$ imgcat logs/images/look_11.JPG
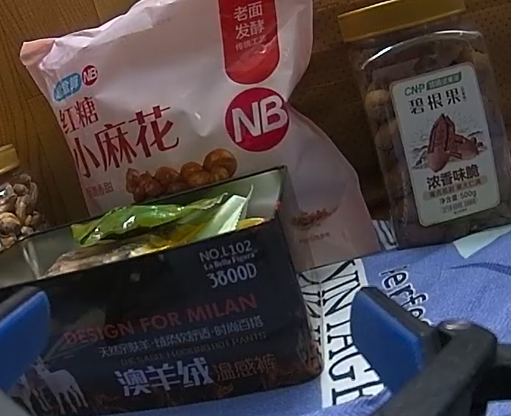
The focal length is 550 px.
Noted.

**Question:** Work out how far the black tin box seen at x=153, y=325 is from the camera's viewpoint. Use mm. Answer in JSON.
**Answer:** {"result_mm": 257}

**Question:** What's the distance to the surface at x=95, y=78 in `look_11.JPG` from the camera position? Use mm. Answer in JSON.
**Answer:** {"result_mm": 382}

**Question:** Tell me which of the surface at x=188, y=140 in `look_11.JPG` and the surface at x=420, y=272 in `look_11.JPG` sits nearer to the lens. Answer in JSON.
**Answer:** {"result": "surface at x=420, y=272 in `look_11.JPG`"}

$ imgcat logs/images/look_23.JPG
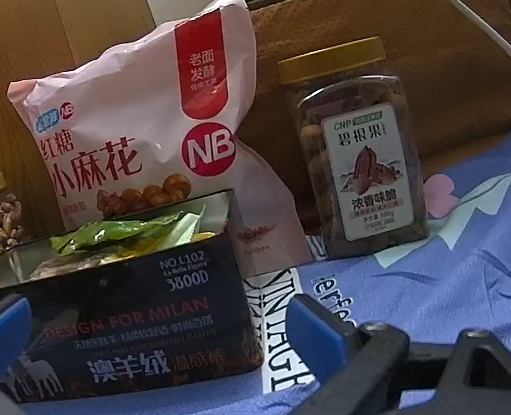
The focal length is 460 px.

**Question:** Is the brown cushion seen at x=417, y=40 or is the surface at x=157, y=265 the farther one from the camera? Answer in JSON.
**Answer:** {"result": "brown cushion seen at x=417, y=40"}

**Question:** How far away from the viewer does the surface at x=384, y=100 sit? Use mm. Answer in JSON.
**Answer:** {"result_mm": 339}

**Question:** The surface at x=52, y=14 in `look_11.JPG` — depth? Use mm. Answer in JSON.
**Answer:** {"result_mm": 428}

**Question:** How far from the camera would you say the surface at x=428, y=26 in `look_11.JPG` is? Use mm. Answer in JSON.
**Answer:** {"result_mm": 326}

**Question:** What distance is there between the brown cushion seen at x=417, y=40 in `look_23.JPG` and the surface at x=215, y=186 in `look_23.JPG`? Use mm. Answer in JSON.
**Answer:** {"result_mm": 253}

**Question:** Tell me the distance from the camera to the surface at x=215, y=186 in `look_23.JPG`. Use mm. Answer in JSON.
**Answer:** {"result_mm": 361}

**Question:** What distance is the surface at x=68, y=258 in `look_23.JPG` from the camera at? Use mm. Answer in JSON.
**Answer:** {"result_mm": 279}

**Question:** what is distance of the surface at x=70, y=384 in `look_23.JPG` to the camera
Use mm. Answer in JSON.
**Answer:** {"result_mm": 258}

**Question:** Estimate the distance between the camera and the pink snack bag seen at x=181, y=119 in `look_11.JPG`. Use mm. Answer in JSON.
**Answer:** {"result_mm": 371}

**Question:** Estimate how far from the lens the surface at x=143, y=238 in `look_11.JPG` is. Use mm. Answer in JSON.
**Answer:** {"result_mm": 287}

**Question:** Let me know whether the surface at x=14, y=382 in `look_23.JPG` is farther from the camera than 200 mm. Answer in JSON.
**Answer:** {"result": true}

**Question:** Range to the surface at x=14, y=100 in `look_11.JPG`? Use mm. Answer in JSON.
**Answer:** {"result_mm": 452}

